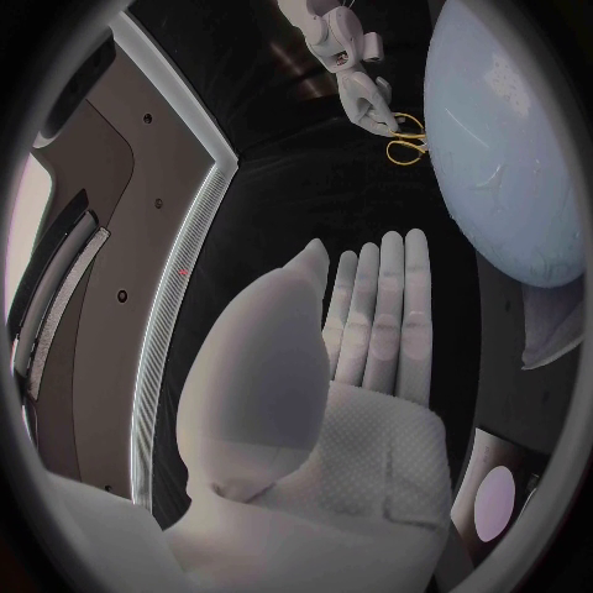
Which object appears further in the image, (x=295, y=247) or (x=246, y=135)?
(x=246, y=135)

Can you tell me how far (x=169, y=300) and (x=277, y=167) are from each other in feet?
3.715

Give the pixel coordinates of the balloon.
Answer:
(513, 136)

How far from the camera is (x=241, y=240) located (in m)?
1.033

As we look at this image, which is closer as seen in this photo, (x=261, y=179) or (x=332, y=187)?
(x=332, y=187)

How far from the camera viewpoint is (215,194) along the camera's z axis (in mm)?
1231

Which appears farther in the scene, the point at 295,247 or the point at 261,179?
the point at 261,179

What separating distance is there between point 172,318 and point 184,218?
2.040 ft

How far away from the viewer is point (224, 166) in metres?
1.236

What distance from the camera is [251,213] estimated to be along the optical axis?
107.2 centimetres

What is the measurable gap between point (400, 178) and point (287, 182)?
687 mm

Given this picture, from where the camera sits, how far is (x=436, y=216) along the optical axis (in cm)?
56.4

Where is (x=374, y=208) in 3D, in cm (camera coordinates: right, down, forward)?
(35.8, -33.2, 70.1)

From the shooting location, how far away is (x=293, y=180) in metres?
0.985

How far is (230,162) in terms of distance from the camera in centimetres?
127.5

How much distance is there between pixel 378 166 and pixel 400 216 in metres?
0.299

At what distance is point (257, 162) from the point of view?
1.245m

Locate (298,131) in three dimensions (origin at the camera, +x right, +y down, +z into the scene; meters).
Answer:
(-0.001, -1.005, 1.051)
